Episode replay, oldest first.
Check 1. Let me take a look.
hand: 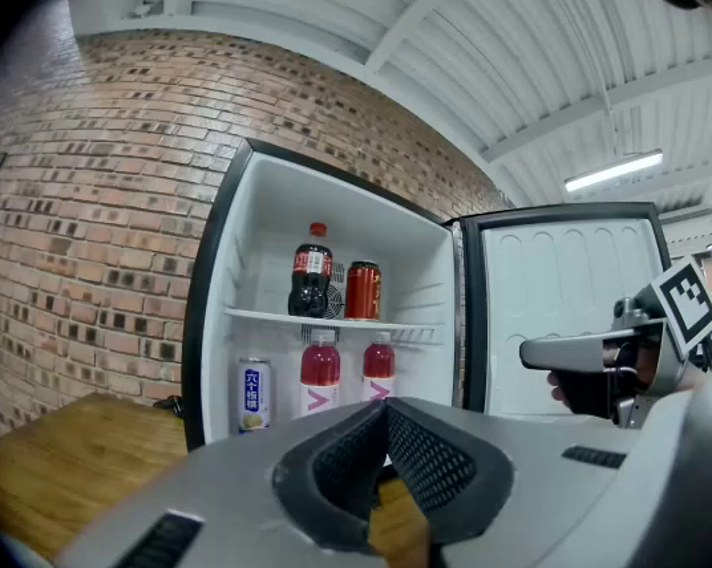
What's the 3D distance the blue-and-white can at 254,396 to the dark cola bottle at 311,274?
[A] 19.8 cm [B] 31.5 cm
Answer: A
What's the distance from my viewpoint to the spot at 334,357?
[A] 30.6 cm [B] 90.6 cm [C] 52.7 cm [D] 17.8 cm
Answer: A
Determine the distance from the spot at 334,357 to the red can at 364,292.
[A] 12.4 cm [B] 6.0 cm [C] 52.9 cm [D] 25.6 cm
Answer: A
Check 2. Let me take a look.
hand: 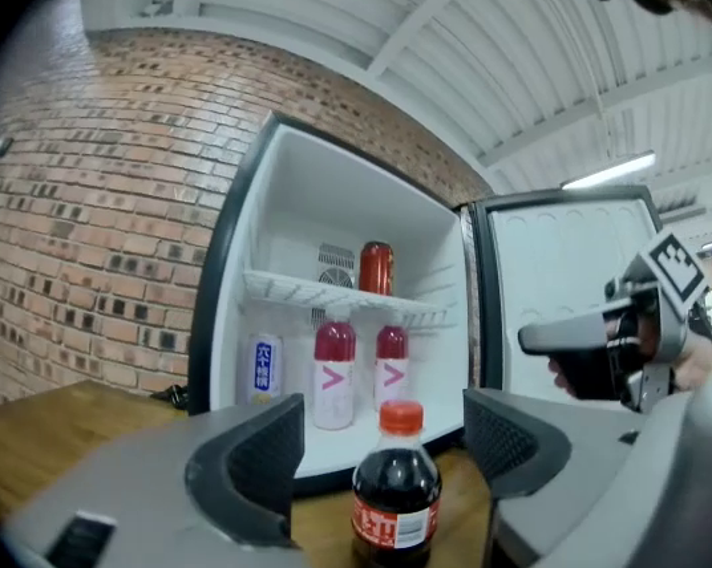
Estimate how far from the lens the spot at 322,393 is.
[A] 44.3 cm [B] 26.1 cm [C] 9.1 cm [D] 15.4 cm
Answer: B
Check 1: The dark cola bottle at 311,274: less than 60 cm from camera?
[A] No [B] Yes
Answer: B
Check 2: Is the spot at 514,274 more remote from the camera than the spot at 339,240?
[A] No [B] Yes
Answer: A
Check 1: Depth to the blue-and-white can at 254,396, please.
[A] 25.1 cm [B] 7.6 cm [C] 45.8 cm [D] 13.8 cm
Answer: A
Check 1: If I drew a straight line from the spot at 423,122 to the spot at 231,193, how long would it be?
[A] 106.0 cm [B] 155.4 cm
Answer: B
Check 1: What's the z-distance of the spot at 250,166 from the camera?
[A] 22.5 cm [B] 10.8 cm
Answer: A
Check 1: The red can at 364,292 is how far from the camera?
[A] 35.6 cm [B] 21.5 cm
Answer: A
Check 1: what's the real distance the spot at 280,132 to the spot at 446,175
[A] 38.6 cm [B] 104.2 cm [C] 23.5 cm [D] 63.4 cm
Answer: B
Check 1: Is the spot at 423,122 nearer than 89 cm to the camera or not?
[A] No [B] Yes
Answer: A
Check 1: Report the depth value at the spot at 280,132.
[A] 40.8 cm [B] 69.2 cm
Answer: B
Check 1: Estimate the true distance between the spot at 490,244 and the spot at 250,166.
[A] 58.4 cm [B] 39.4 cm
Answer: B
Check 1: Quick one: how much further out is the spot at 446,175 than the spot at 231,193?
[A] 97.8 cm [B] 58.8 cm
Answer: A
